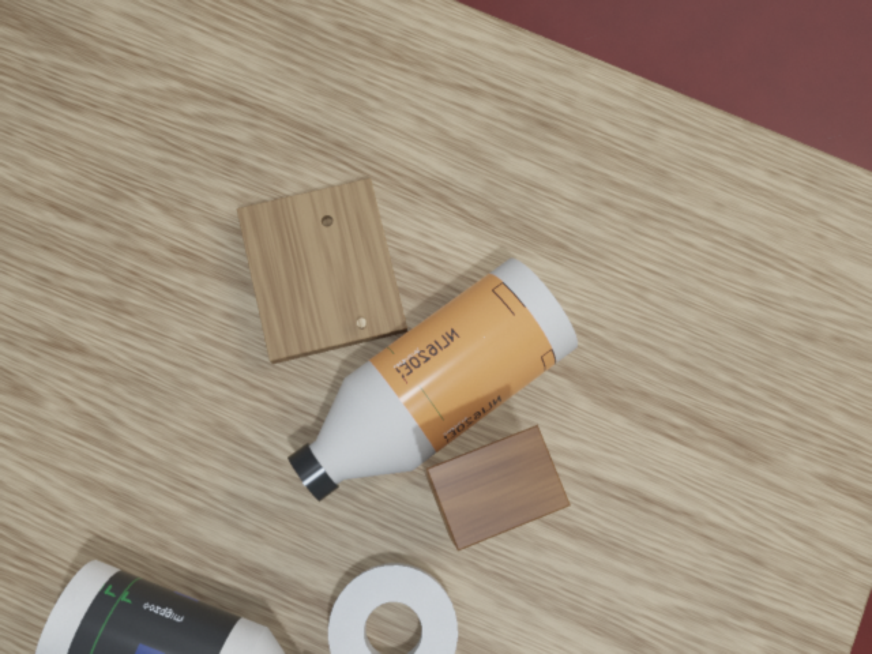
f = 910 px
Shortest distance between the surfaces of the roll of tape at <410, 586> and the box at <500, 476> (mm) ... 23
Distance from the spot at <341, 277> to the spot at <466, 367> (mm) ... 104
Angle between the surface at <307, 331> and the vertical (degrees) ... 90
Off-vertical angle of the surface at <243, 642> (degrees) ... 37
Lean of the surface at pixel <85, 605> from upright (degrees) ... 61
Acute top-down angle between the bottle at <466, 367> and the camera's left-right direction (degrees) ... 37
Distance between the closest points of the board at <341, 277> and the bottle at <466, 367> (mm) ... 9
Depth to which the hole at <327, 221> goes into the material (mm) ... 7
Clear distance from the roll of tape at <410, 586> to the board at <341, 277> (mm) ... 126
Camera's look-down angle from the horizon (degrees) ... 80
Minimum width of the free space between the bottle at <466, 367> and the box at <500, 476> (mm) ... 4
